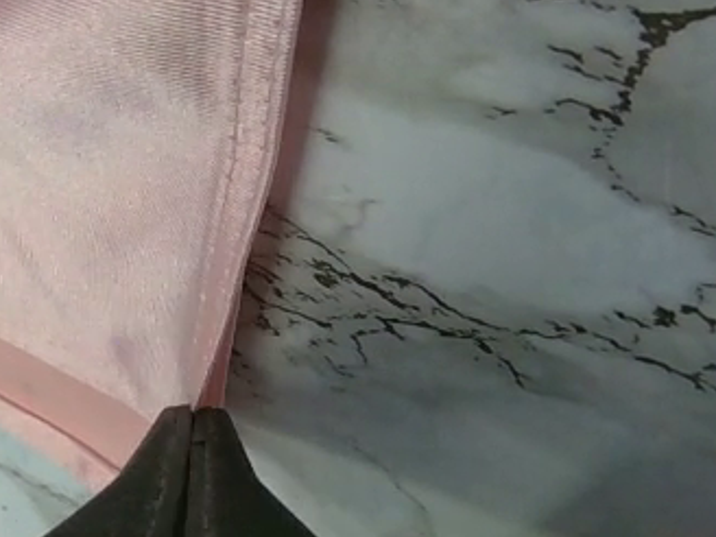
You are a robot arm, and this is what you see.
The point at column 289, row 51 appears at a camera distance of 10.5 cm.
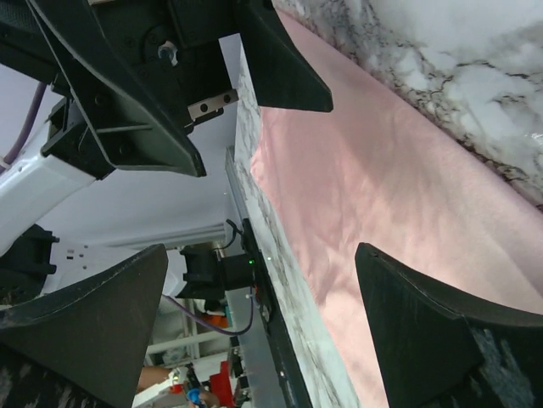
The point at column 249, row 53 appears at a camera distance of 22.8 cm.
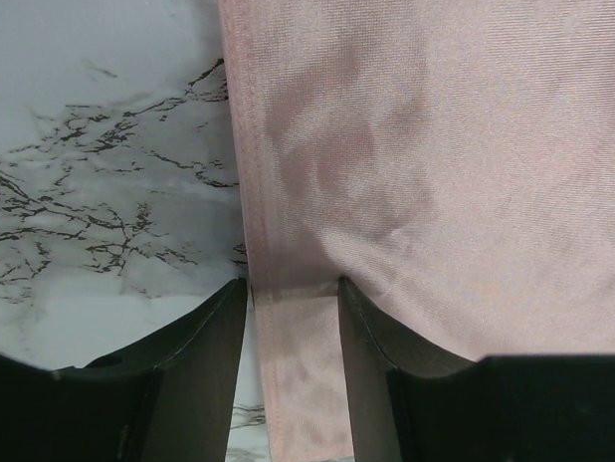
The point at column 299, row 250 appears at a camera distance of 14.1 cm.
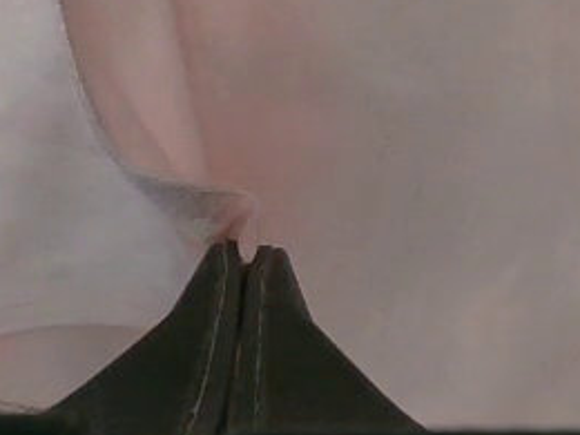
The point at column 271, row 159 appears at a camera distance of 18.9 cm.
